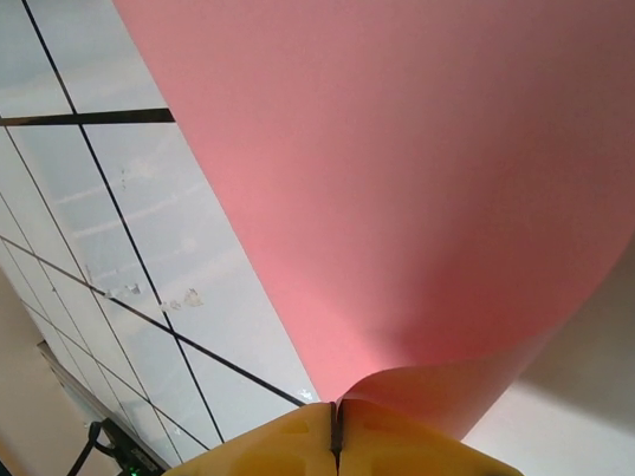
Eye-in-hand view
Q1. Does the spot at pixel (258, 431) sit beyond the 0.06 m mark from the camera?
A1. Yes.

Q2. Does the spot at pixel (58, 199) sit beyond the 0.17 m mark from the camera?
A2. Yes.

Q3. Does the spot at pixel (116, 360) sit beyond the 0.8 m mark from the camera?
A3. No.

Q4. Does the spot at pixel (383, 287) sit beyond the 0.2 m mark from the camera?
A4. No.

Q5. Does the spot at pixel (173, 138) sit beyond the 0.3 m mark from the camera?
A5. No.

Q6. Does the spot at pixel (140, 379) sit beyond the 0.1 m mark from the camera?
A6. Yes.

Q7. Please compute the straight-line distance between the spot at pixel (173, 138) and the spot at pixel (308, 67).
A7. 0.061 m.

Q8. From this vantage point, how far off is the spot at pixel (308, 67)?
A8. 0.088 m.

